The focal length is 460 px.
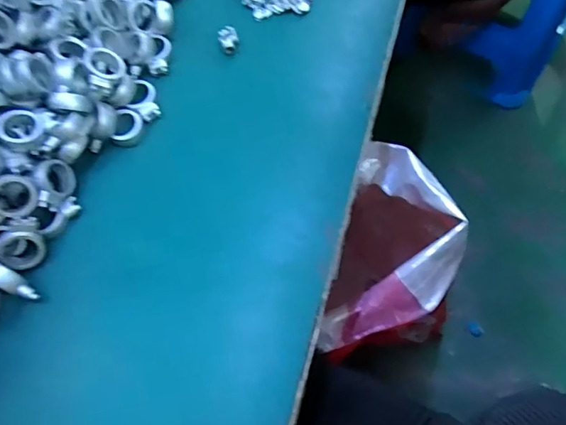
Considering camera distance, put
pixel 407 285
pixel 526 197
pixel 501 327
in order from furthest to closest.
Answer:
pixel 526 197
pixel 501 327
pixel 407 285

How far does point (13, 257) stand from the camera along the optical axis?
11.76 inches

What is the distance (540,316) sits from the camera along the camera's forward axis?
3.267ft

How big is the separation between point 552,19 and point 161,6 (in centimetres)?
99.7

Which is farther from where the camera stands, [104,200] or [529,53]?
[529,53]

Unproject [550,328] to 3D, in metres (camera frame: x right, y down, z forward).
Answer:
(0.581, 0.253, 0.984)

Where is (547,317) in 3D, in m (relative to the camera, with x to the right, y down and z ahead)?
(0.582, 0.230, 0.993)

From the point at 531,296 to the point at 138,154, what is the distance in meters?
0.972

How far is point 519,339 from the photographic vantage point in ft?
3.199

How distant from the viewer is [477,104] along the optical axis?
1122 mm

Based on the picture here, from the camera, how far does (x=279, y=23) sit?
1.248 feet

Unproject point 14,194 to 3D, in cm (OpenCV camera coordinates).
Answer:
(-17.1, -1.2, 30.3)

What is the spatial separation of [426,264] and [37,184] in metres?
0.327

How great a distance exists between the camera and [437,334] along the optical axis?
0.951 meters

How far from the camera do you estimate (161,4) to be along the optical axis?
358 mm

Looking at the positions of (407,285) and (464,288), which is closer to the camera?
(407,285)

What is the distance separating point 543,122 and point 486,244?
14.85 inches

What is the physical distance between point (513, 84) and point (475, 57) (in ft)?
0.380

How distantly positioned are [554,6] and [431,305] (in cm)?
87.2

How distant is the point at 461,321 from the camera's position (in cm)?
98.0

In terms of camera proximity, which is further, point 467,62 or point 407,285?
point 467,62

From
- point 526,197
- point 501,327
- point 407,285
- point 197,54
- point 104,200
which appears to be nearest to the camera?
point 104,200

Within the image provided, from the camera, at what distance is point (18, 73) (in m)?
0.298
